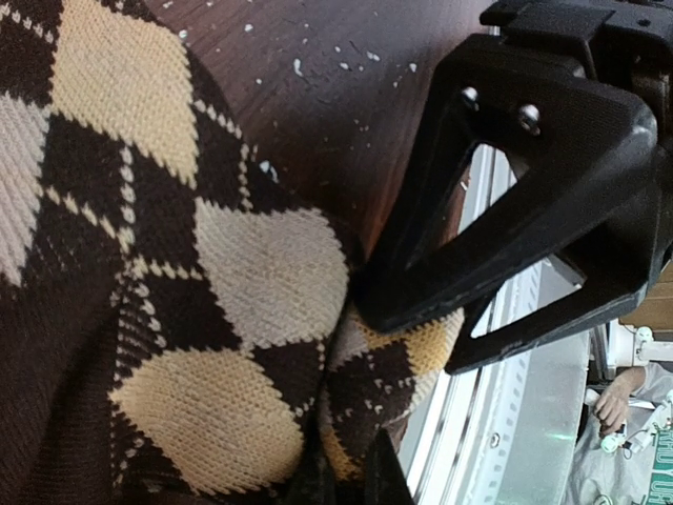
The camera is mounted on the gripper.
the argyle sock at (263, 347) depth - 0.073 meters
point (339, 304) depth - 0.088 meters
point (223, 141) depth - 0.072 meters
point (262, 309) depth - 0.075 meters
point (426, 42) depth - 0.171 meters
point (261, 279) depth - 0.076 meters
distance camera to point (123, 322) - 0.056 meters
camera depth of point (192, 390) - 0.064 meters
